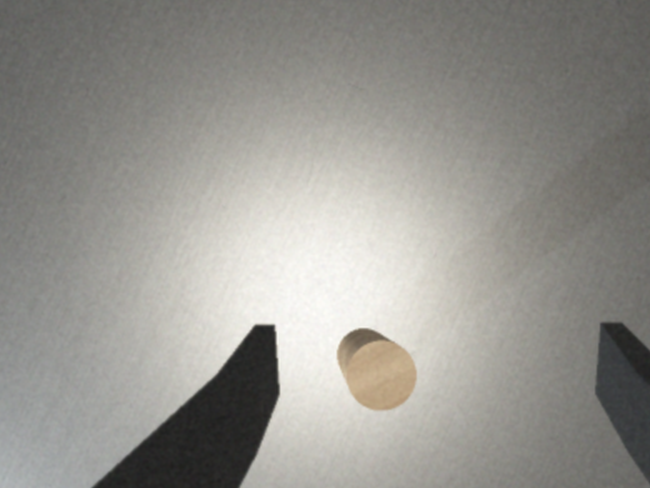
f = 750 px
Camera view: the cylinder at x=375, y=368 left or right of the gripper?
Left

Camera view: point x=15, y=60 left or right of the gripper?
Left

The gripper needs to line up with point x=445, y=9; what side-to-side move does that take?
0.009 meters right

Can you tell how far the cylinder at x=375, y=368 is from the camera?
0.241 meters

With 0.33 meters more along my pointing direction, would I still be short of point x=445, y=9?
No

